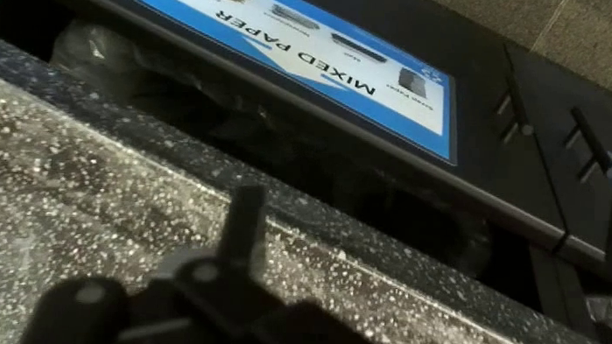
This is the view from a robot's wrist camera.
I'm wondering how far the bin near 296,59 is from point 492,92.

Around 27.8 cm, point to point.

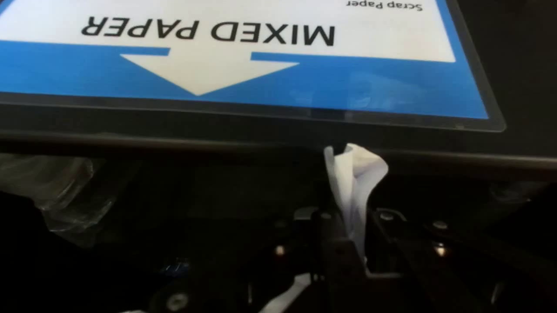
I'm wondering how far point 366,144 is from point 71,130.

Around 13.7 cm, point to point.

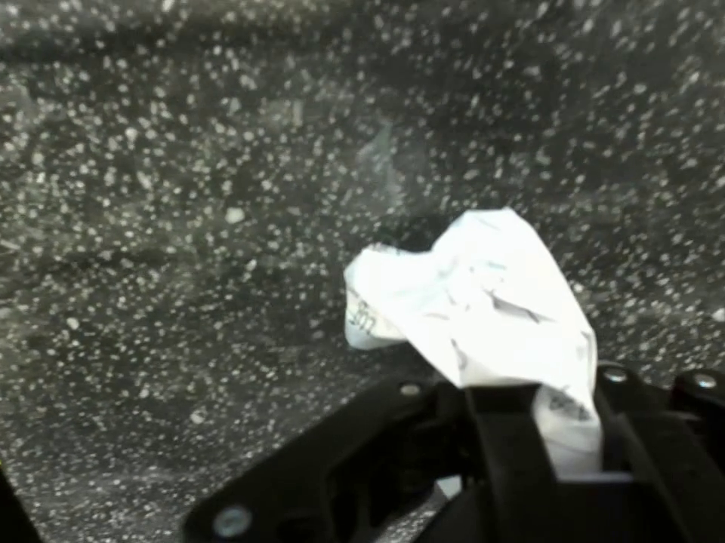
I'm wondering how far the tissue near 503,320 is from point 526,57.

Around 6.3 cm, point to point.

